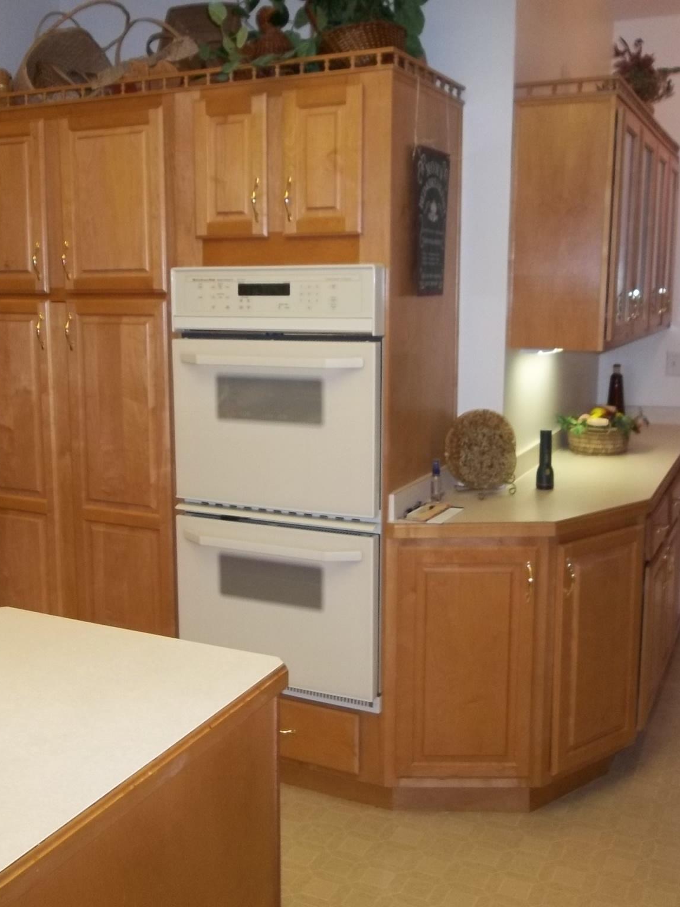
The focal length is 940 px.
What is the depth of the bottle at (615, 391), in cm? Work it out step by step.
Endpoints: (615, 363), (618, 411)
True span: about 21.8 cm
Apparent span = sqrt((618 - 615)^2 + (411 - 363)^2) = 48 px
Distance = focal length * true span / apparent span = 940 * 21.8 / 48 = 426.9 cm
